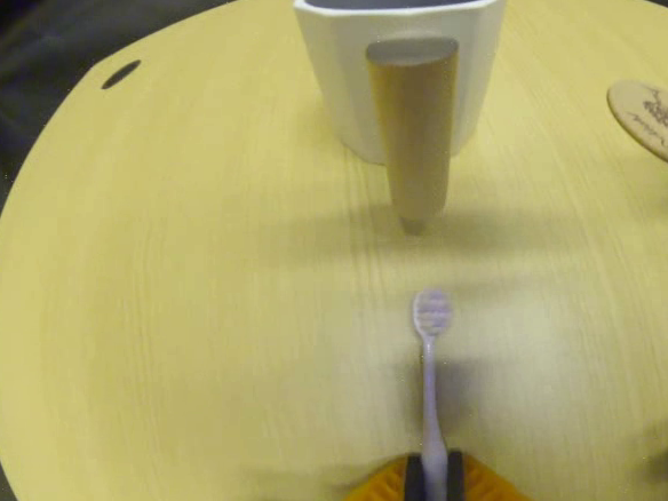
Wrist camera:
Input: Looking at this photo, is the surface at x=483, y=297 or the surface at x=190, y=112 farther from where the picture was taken?
Output: the surface at x=190, y=112
Input: What's the as-the-crow-flies distance from the surface at x=635, y=467 to the surface at x=655, y=332? No need to be exact.
Output: 3 inches
Input: At which pixel can you see the coaster, and how far away, in inches? It may not be in the frame, in which case answer "can't see it".
Output: x=663, y=124, 6 inches
Input: The surface at x=436, y=447 vs the round pale wooden desktop @ x=172, y=323, which is nearer the lens? It may not be in the frame, in which case answer "can't see it".
Output: the surface at x=436, y=447
Input: I want to know how far the pale lilac toothbrush is from the camera. No need to be exact. It may not be in the frame, in which case answer "can't see it".
Output: 5 inches
